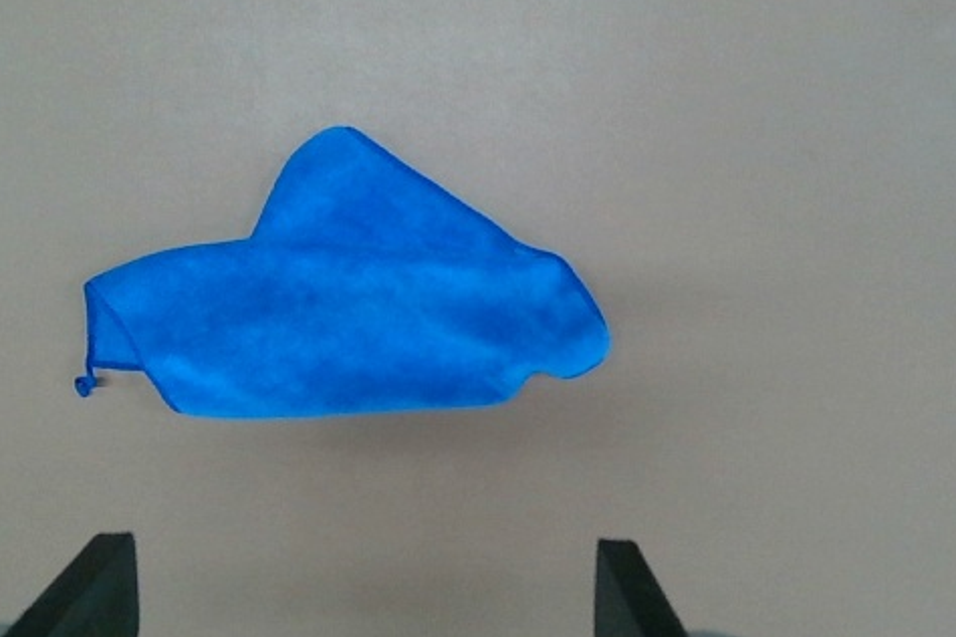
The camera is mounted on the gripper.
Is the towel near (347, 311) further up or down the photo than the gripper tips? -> up
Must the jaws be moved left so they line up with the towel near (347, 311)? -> yes
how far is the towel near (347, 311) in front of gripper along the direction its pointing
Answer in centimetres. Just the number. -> 37.3
